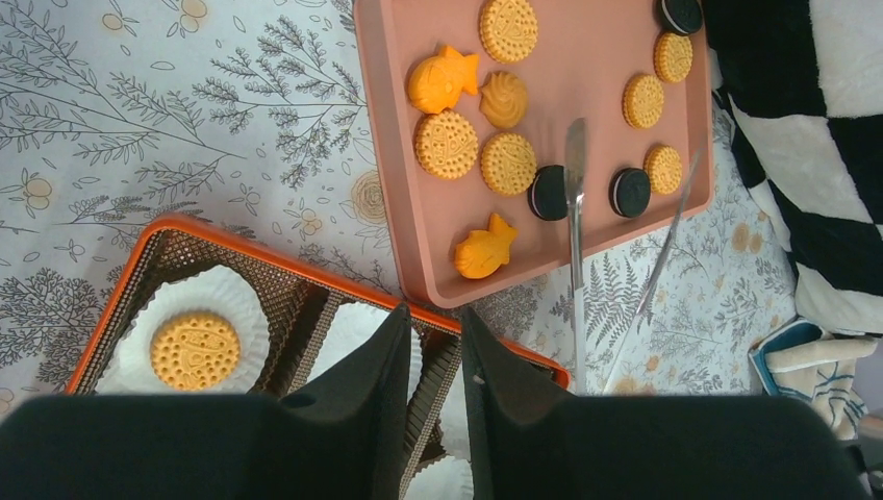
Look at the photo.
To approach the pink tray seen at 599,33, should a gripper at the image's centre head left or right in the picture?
right

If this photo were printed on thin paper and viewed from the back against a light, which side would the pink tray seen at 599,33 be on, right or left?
left

